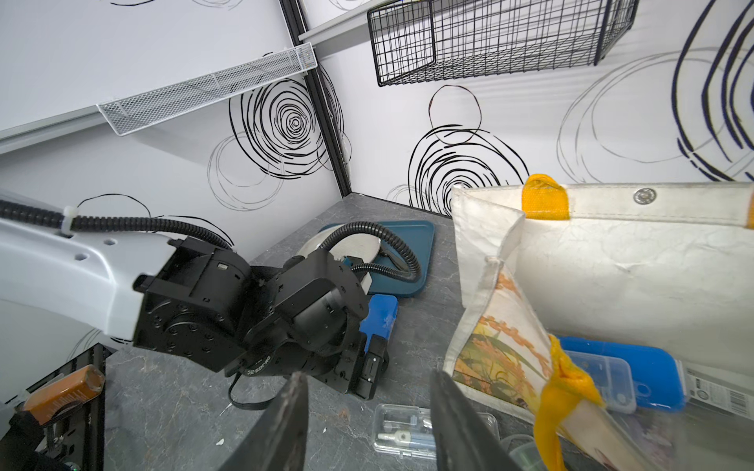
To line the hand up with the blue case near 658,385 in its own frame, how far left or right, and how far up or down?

right by 10 inches, then down by 5 inches

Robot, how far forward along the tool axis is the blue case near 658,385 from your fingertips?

4 inches

